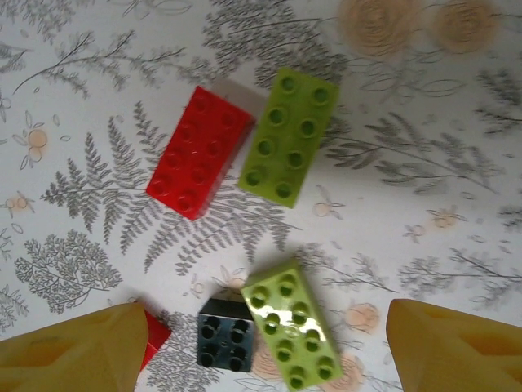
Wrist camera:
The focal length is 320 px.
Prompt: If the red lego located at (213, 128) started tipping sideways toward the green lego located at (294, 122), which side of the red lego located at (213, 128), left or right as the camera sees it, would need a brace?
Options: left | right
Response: right

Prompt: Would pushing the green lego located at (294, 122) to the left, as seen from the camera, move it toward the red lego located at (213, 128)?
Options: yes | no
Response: yes

